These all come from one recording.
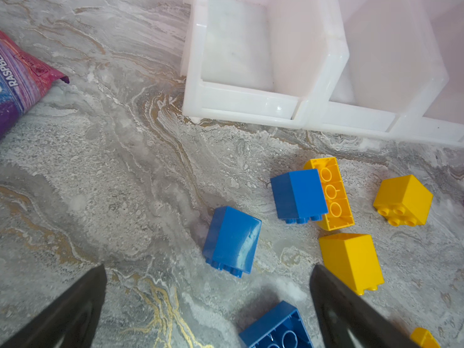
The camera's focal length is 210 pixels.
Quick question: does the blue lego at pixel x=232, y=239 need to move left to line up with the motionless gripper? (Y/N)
Y
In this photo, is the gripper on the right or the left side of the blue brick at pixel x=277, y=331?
left
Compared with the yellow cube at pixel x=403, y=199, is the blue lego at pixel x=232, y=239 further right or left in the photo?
left
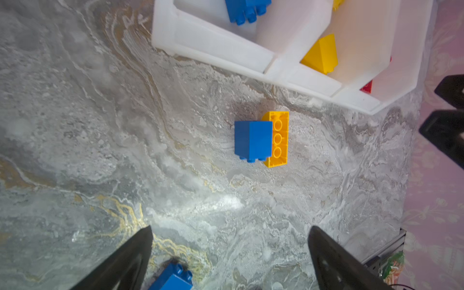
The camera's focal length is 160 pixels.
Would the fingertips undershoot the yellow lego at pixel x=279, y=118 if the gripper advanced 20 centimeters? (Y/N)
N
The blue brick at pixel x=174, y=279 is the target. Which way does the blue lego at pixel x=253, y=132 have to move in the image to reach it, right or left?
left
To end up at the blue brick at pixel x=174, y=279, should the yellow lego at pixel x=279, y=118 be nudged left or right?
left
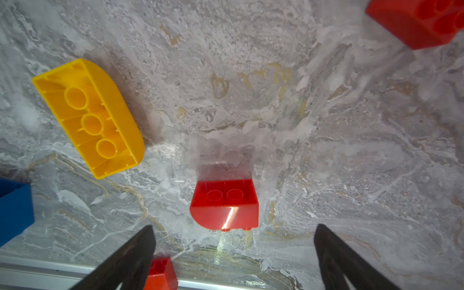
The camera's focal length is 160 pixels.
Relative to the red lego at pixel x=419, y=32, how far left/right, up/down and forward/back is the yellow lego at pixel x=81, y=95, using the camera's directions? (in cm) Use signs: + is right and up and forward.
[-21.0, -3.7, -0.3]
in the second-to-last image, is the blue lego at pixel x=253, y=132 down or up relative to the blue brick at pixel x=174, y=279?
up
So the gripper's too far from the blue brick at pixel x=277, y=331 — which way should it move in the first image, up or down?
down
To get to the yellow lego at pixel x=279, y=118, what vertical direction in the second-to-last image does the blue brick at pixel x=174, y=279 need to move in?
up
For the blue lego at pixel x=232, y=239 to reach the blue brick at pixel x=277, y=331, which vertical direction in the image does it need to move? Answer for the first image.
down
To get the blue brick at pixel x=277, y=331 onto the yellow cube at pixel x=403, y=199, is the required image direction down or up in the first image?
up
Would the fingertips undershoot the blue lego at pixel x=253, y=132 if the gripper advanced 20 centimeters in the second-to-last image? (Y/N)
N
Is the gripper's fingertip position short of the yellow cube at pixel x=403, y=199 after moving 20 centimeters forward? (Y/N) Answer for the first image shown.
N
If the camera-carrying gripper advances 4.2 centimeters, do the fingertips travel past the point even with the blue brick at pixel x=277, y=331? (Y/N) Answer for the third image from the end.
Y
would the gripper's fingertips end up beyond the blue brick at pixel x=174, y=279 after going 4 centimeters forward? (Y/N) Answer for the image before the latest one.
Y
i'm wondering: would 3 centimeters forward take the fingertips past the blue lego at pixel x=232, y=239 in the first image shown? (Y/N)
N
